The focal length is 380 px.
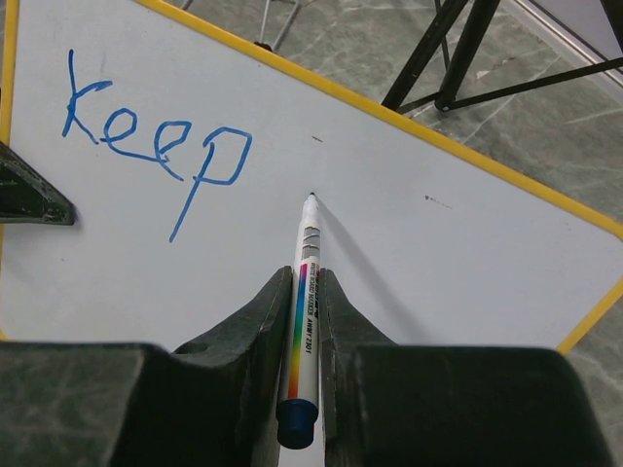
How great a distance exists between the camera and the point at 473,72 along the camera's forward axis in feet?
1.453

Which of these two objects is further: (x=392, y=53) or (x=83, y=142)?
(x=392, y=53)

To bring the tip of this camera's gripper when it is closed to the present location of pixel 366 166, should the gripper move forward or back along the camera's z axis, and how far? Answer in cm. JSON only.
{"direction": "forward", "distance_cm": 5.5}

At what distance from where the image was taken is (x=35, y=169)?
23.8 centimetres

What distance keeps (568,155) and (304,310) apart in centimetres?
40.0

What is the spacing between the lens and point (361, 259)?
8.66 inches

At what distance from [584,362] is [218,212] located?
32.9 centimetres

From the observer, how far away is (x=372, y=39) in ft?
1.545

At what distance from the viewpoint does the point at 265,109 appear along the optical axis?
20.6cm

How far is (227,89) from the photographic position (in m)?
0.206

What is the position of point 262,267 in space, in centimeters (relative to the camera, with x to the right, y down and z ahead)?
(-3.4, 2.1, 23.3)

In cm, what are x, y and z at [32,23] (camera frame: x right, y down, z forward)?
(-15.8, -11.5, 21.0)

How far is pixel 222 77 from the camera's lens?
204 mm

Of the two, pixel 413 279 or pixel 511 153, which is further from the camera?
pixel 511 153

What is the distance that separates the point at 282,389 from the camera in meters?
0.094

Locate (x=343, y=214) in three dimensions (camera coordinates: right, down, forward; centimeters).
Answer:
(1.4, -1.0, 21.5)

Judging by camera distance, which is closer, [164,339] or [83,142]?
[83,142]

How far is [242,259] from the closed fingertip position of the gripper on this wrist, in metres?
0.094

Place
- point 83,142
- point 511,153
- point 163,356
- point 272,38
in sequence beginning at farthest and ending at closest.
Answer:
point 272,38
point 511,153
point 83,142
point 163,356

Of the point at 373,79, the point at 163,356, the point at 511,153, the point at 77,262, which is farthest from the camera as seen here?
the point at 373,79

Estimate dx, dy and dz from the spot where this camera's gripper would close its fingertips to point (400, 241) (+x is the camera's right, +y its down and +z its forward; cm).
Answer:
(5.1, -1.3, 6.4)

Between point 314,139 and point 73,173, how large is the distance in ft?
0.508

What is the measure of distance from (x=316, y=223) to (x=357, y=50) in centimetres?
37.0

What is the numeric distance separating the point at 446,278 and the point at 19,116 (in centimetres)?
27.1

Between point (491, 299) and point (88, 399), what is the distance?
0.216 m

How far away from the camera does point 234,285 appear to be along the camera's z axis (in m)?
0.240

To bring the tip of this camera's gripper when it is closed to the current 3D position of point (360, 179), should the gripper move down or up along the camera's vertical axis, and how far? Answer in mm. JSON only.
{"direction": "up", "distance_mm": 47}
